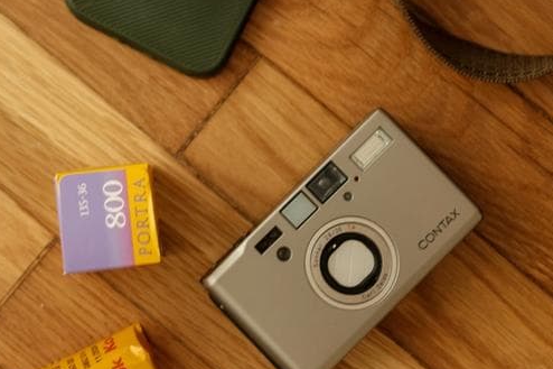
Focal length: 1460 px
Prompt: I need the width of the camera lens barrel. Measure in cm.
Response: ~4 cm.

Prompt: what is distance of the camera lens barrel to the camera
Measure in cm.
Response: ~59 cm.

